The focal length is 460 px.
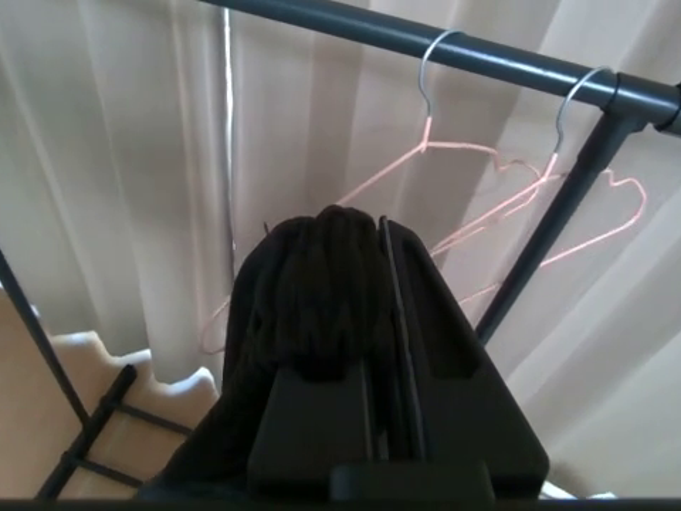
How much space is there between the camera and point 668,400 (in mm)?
947

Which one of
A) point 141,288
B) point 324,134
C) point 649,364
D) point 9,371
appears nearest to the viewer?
point 324,134

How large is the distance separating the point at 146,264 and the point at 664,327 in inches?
40.69

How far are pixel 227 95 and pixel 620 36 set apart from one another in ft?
1.687

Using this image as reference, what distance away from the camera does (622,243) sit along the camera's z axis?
0.705m

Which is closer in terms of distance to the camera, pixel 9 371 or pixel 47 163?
pixel 47 163

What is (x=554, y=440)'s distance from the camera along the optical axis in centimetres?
117.4

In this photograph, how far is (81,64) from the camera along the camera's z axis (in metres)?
0.734

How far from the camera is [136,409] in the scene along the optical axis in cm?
131.9

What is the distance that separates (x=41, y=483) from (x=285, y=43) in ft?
4.079

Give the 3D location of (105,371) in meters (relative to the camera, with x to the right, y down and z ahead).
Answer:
(-0.722, 0.358, 1.396)

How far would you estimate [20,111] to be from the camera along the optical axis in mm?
825

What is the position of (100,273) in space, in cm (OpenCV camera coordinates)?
(-60.2, 4.5, 113.8)

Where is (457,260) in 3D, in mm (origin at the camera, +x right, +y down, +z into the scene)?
(205, 9, 801)

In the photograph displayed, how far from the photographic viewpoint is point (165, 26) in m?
0.652

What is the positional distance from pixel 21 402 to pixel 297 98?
1.251 meters

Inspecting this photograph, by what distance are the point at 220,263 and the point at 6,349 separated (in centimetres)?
96.3

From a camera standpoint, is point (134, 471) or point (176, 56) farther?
point (134, 471)

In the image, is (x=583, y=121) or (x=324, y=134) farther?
(x=324, y=134)

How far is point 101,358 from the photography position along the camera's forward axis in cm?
142.1

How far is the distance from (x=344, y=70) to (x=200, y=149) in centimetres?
29.6

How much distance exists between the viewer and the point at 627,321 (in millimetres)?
822

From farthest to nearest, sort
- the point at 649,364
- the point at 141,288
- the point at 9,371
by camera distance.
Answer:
1. the point at 9,371
2. the point at 141,288
3. the point at 649,364
